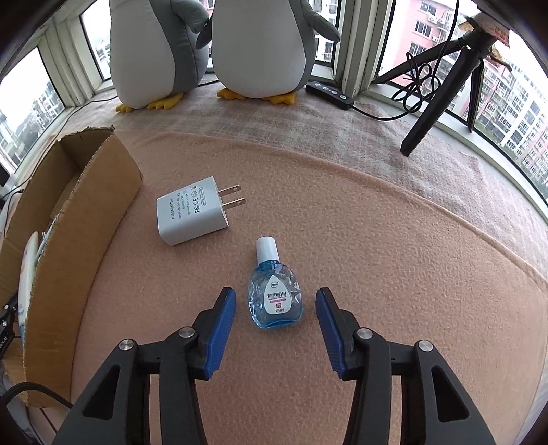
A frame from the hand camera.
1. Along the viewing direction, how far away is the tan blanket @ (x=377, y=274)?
about 0.133 metres
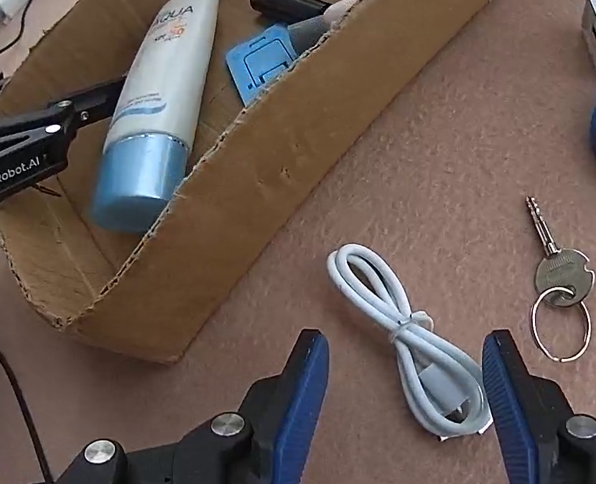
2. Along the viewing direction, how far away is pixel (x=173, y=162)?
about 0.168 metres
